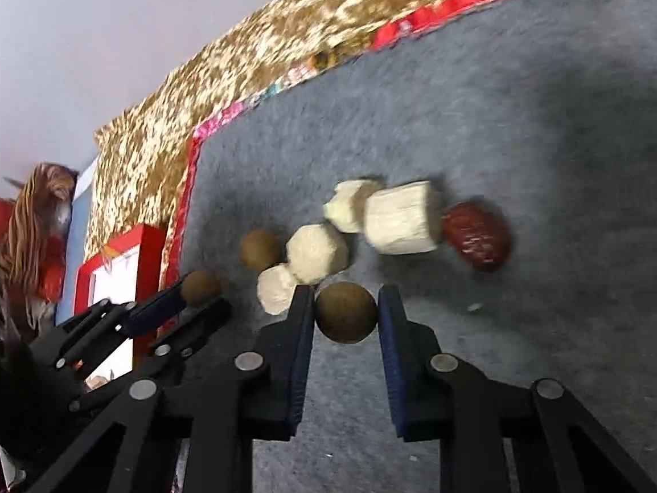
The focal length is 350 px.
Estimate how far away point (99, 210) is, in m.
0.44
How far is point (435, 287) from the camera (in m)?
0.13
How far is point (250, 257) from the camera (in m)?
0.17
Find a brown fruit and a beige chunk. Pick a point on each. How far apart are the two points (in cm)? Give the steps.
Brown fruit: pixel (345, 307), depth: about 11.0 cm
Beige chunk: pixel (402, 217), depth: about 12.7 cm
Gap across the image: about 3.5 cm
Depth gap = 12.7 - 11.0 = 1.7 cm
Total distance = sqrt(gap across the image^2 + depth gap^2) = sqrt(3.5^2 + 1.7^2) = 3.9 cm
